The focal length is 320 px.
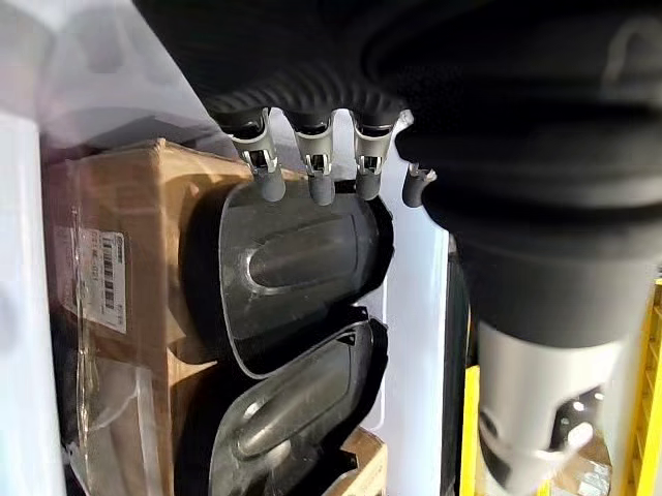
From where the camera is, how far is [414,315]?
423 millimetres

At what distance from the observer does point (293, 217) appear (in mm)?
302

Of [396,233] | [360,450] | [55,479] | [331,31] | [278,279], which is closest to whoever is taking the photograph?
[331,31]

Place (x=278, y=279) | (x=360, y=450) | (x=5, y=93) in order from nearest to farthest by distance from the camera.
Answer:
(x=5, y=93) → (x=278, y=279) → (x=360, y=450)

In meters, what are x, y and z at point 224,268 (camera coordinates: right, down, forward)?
(-0.085, 0.001, 0.243)

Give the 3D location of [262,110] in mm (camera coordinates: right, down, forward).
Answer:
(-27, -55, 114)

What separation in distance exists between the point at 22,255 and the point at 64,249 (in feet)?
0.64

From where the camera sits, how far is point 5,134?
104 millimetres

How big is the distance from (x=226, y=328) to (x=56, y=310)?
17.9 centimetres

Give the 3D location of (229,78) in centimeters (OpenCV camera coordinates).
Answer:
(-2.5, -4.4, 7.5)

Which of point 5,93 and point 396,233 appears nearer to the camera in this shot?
point 5,93

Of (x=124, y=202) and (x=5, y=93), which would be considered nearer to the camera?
(x=5, y=93)

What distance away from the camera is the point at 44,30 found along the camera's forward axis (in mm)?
112

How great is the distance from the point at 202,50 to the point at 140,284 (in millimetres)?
197

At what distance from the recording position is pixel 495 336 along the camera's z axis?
0.208 ft

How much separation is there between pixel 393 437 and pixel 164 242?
38.9 cm

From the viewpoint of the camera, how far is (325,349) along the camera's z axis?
1.116 ft

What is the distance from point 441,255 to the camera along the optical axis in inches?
15.85

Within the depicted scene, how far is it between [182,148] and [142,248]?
0.237ft

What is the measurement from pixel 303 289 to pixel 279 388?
3.62 inches

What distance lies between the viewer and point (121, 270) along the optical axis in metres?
0.23

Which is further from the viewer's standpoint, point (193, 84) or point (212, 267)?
point (212, 267)

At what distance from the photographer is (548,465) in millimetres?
67
